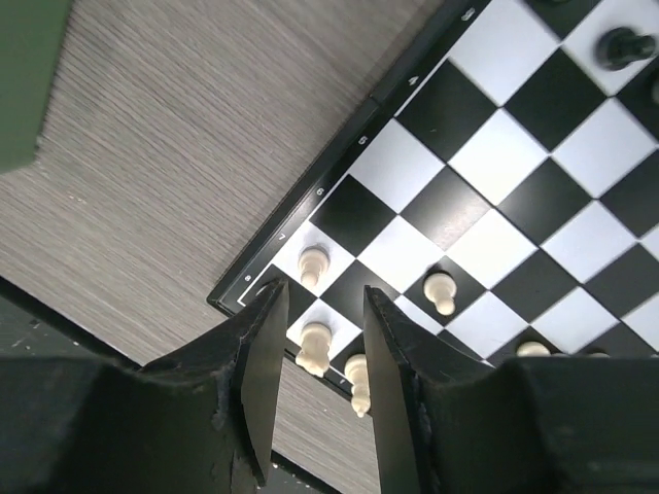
Judging from the image, how far is the surface at (335, 318) from the surface at (436, 284)?

2.3 inches

Taking depth into account, what's the distance between the surface at (227, 357) and the surface at (392, 463)?

1.6 inches

Looking at this photo, what's the depth of the surface at (392, 463)?

3.2 inches

In this picture, how far from the camera is the surface at (113, 271)?

9.6 inches

